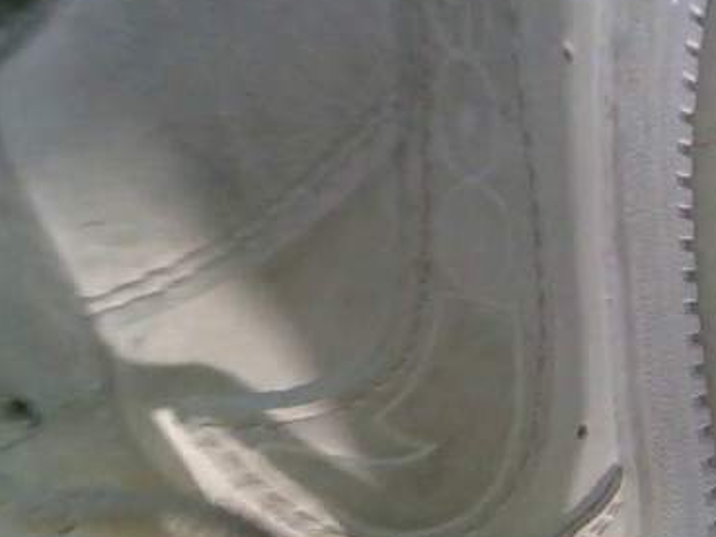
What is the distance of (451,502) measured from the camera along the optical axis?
87 millimetres

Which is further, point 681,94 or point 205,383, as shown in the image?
point 681,94

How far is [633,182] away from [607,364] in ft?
0.096

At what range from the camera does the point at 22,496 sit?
7.4 centimetres

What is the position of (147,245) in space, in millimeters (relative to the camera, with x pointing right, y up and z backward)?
(-18, 2, -65)

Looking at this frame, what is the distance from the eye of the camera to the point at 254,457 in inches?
2.94

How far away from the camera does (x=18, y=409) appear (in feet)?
0.227

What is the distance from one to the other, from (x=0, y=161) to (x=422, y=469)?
5.2 cm

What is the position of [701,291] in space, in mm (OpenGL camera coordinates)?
(54, -4, -121)

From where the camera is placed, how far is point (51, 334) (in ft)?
0.215

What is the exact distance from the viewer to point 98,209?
0.064 metres

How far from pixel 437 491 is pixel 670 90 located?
7.5 cm

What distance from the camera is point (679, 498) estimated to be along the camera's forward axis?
119 mm

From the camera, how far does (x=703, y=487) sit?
4.69 inches

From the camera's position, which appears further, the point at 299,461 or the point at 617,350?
the point at 617,350

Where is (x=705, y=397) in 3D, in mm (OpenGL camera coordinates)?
(55, -21, -120)

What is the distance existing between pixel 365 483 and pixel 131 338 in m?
0.030

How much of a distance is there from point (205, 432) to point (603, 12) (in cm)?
9.1

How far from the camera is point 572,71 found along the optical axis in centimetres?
11.9
